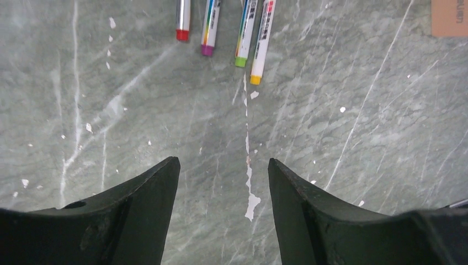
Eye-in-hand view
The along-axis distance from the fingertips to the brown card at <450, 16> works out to 6.9 in.
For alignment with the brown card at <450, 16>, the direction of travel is right.
